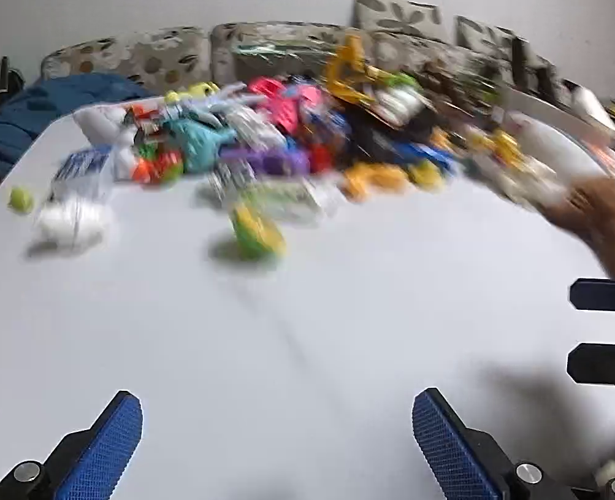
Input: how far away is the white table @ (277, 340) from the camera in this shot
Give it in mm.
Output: about 220 mm
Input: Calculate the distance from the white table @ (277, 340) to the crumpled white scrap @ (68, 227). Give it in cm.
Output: about 19 cm
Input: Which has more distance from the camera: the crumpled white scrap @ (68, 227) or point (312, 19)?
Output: point (312, 19)
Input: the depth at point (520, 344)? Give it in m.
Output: about 0.23 m
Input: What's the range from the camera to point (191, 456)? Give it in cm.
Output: about 15 cm
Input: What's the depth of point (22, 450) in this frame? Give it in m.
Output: about 0.14 m
